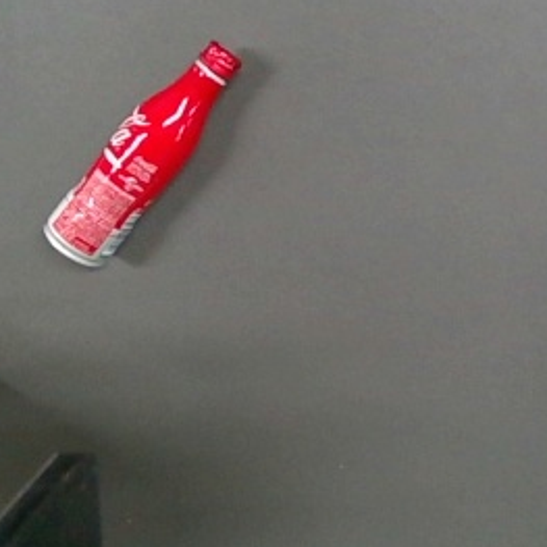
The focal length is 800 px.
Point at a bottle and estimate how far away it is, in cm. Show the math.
Pixel: (154, 140)
Endpoints: (66, 257), (225, 49)
Span in the image = sqrt((225 - 66)**2 + (257 - 49)**2) = 262 px
Real span ~ 19.4 cm
Distance from the camera = focal length * real span / span in the image = 800 * 19.4 / 262 = 59.2 cm
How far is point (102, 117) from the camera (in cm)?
61.3
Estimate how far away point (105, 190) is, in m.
0.570
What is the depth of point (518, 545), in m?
0.648
